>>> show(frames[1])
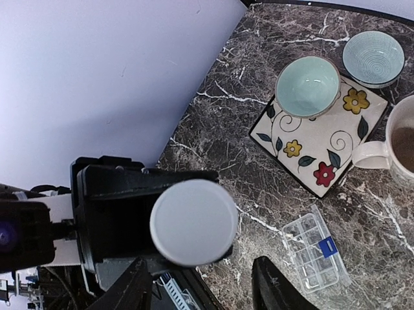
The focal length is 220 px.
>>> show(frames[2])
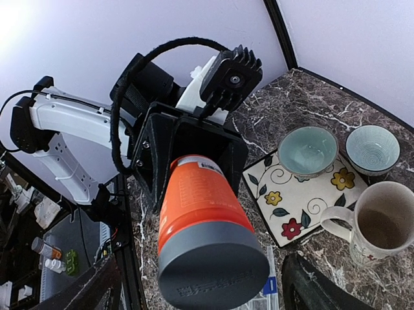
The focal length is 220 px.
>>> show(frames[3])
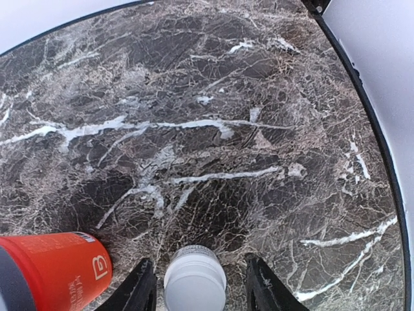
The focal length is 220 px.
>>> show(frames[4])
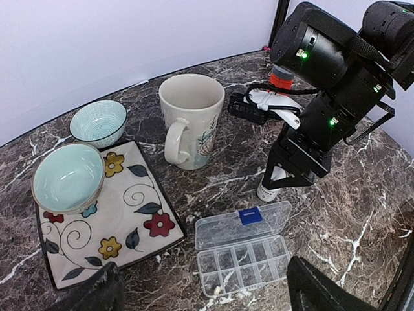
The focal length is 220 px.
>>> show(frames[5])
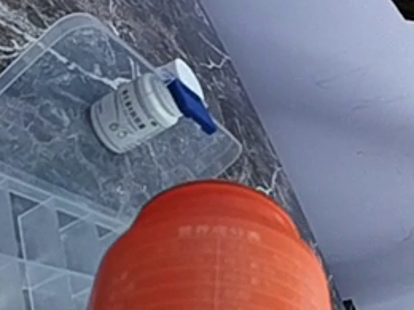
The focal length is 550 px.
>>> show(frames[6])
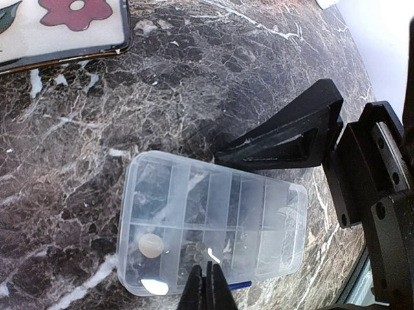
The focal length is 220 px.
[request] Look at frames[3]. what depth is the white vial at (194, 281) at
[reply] 8.5 centimeters.
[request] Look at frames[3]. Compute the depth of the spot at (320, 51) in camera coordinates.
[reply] 19.8 centimeters.
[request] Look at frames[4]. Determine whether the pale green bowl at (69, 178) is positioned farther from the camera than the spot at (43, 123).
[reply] Nope.
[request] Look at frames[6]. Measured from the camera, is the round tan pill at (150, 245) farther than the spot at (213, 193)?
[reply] Nope.
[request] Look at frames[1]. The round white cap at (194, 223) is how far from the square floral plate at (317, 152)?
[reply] 34.9 centimeters.
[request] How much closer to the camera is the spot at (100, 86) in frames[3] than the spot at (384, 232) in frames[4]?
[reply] 13.4 centimeters.
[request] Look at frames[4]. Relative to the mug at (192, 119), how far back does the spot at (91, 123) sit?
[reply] 11.2 centimeters.
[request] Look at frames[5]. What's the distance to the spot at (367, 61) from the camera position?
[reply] 80.1 centimeters.
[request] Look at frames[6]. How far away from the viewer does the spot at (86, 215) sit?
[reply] 9.2 centimeters.
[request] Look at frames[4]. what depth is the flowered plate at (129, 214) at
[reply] 31.0 centimeters.
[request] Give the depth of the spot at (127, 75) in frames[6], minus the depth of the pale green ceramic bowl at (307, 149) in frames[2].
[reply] -30.2 centimeters.
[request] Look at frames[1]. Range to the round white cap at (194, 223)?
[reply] 6.9 centimeters.
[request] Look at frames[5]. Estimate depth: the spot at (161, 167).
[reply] 36.8 centimeters.
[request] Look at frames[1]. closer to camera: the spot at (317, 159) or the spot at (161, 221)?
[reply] The spot at (161, 221).
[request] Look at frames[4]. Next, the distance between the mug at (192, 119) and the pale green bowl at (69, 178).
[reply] 21.6 centimeters.
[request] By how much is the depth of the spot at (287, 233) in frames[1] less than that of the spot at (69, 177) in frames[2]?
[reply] 7.0 centimeters.
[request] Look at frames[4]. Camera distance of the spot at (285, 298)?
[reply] 25.1 centimeters.
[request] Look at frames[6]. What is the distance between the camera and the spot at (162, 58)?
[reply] 12.6 centimeters.
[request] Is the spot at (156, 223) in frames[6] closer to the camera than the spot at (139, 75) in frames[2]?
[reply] Yep.
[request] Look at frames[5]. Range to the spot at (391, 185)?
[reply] 79.5 centimeters.
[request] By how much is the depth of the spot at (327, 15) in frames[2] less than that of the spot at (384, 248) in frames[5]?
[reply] 37.3 centimeters.
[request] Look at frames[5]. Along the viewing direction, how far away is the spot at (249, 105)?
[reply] 75.2 centimeters.
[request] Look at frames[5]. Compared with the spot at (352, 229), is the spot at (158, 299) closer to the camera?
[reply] Yep.
